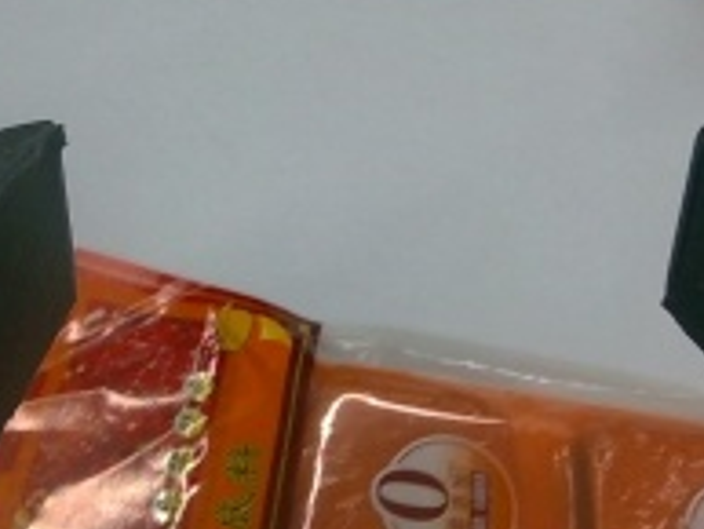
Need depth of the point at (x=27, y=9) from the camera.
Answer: 0.327m.
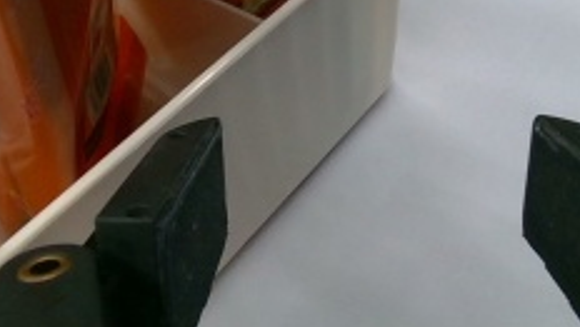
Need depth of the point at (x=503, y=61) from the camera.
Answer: 0.248m.
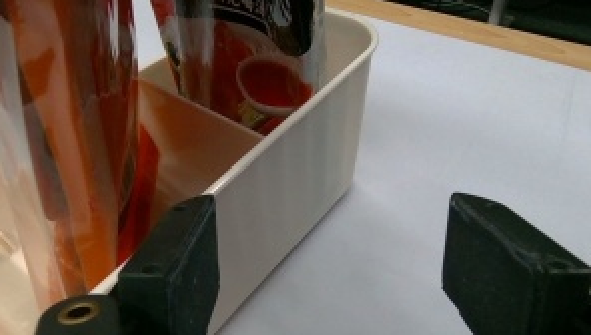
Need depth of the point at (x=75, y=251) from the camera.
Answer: 0.116m.
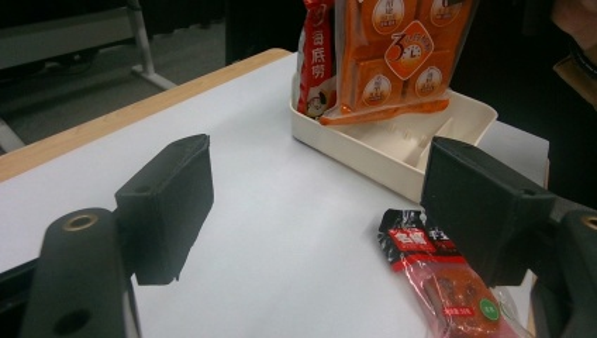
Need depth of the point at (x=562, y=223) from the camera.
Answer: 0.067m.
